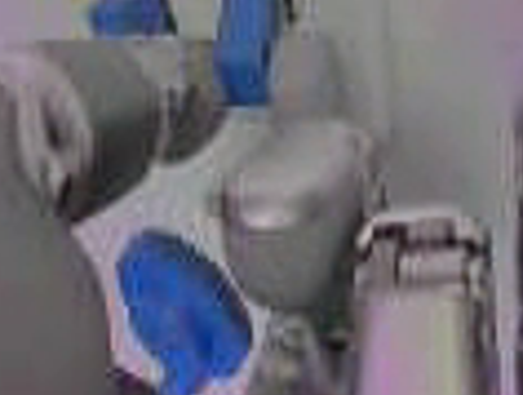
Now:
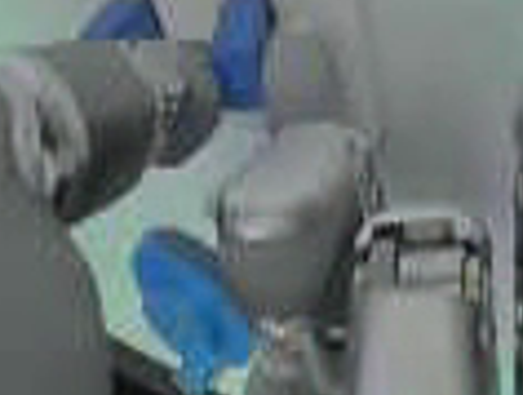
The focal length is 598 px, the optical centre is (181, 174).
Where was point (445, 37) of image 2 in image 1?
[461, 25]
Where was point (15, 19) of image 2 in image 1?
[12, 5]
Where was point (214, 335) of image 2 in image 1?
[204, 342]
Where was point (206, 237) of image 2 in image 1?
[201, 238]
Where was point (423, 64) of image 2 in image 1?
[437, 52]
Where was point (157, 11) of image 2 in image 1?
out of view
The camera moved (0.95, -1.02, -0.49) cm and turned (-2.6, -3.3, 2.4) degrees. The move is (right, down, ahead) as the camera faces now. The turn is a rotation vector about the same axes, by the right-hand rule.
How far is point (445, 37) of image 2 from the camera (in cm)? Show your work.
Same point in image 1: (461, 25)
Lens distortion: too large to triangulate
Depth ≈ 11.7 cm
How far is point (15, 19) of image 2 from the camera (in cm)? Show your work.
Same point in image 1: (12, 5)
Lens distortion: too large to triangulate
Depth ≈ 20.7 cm
